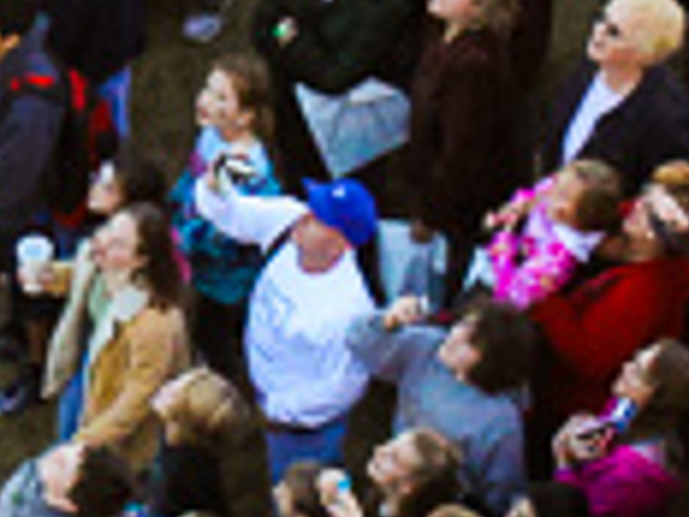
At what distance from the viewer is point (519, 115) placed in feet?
34.6

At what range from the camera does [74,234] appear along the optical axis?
11.1 m

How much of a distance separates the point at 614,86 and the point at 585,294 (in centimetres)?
56

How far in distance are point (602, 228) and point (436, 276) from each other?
732 millimetres

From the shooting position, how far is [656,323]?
10.0 metres

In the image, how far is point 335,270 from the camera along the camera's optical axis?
9.95 meters

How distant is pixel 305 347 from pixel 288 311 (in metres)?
0.09

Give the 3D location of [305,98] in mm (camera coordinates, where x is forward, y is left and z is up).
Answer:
(10846, 93, 382)

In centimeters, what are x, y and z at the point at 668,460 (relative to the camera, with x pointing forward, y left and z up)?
(960, -67, -42)

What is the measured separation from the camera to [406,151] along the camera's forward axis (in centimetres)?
1083

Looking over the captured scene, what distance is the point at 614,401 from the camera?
32.8ft

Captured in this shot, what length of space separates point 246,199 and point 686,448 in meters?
1.20

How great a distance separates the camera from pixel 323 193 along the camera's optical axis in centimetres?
991

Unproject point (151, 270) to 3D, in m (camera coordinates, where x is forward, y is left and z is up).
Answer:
(9.84, 0.42, -0.03)

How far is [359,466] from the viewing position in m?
10.9

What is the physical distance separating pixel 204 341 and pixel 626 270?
50.2 inches

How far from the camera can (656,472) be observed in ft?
31.3
